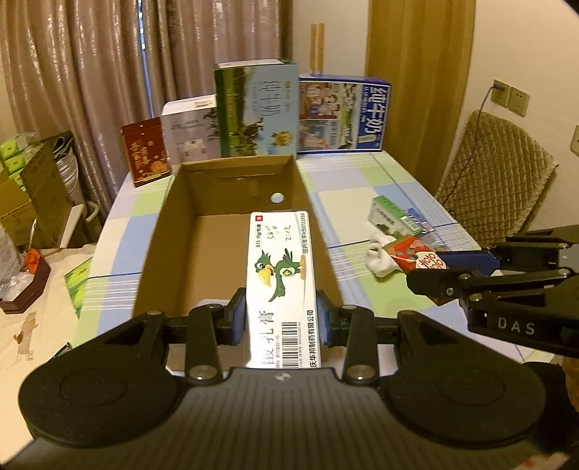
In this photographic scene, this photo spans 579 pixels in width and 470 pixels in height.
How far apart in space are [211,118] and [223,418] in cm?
64.4

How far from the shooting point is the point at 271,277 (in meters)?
0.15

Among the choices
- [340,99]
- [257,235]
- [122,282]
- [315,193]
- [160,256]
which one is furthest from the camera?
[340,99]

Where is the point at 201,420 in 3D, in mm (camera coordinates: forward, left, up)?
(43, 17, -39)

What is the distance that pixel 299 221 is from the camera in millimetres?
173

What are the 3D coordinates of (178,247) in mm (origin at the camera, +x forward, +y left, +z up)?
(420, 171, -29)

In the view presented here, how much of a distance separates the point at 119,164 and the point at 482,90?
1931mm

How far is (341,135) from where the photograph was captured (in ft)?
2.44

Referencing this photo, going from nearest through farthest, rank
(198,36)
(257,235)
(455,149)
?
1. (257,235)
2. (455,149)
3. (198,36)

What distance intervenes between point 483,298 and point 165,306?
0.35 metres

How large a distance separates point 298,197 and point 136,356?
42.0cm

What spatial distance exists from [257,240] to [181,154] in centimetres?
55.9

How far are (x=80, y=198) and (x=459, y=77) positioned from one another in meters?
2.01

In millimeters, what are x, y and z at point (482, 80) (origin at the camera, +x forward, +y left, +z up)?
(715, -777, 579)

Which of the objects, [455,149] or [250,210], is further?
[455,149]

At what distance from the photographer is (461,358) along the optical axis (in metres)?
0.06

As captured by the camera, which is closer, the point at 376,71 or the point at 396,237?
the point at 396,237

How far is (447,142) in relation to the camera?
3.212ft

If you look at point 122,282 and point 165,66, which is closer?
point 122,282

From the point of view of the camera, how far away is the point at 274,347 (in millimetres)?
127

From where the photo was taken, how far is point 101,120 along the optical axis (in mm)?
1229

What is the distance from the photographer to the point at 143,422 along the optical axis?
39 mm

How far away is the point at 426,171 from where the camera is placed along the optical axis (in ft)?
3.46
